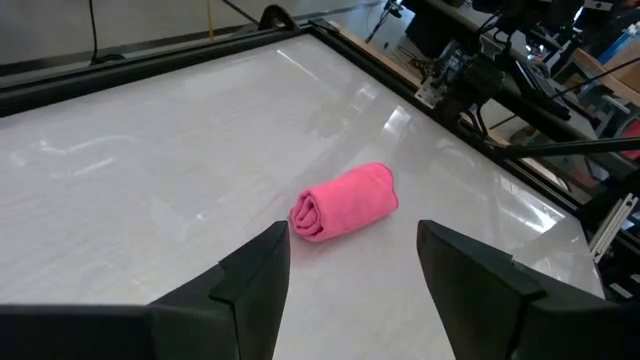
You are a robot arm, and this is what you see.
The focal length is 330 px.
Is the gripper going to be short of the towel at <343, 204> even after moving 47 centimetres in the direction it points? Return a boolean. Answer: False
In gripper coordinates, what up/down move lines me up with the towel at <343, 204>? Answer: 7.9 centimetres down
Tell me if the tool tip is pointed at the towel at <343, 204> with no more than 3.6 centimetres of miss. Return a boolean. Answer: False
